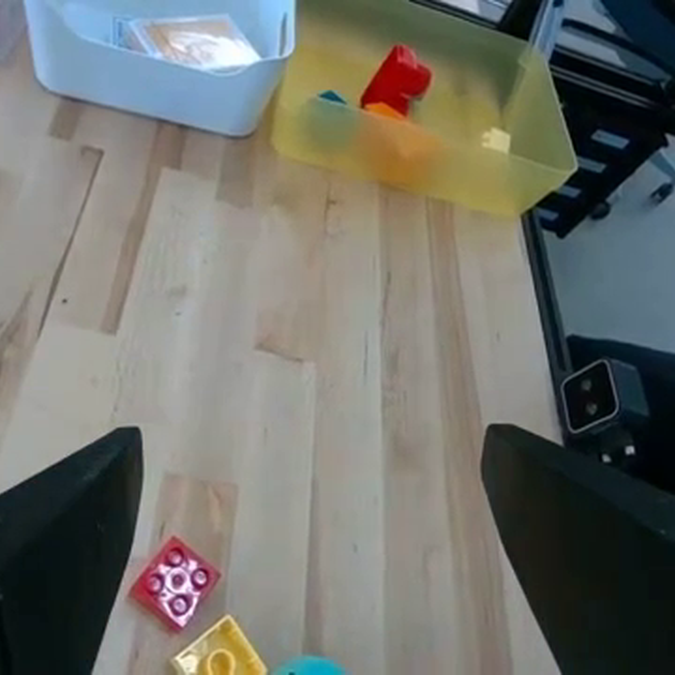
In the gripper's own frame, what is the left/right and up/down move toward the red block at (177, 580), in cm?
5.3 cm to the left, 15.6 cm down.

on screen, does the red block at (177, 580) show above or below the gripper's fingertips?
Below.

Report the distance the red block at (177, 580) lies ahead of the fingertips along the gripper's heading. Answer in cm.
Approximately 14.3 cm.

